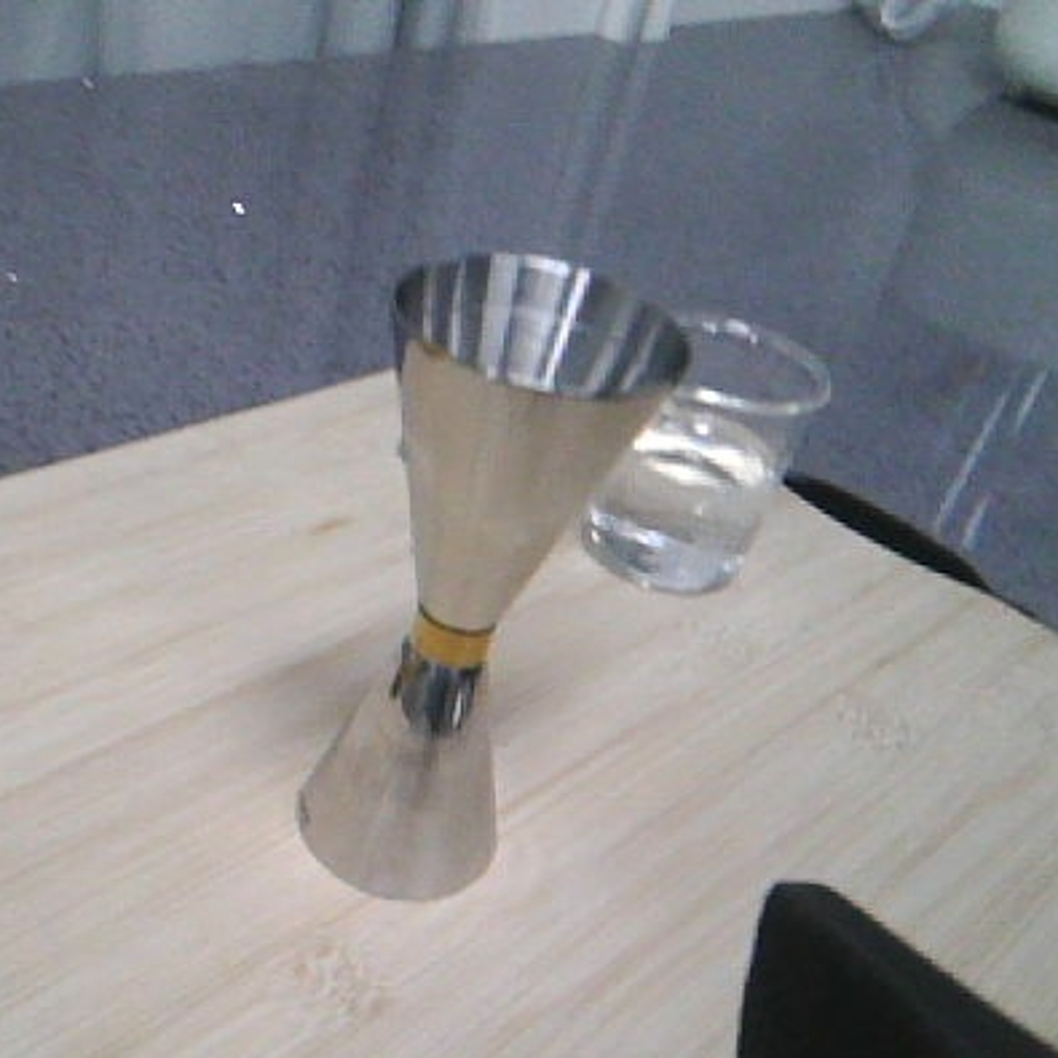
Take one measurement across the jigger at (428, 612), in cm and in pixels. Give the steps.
True span ≈ 12.0 cm
Edge pixels: (329, 865), (565, 264)
Apparent span = √((565 - 329)² + (865 - 264)²) = 646 px
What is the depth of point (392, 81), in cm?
74.8
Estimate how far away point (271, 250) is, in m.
0.53
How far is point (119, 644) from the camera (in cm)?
29.8
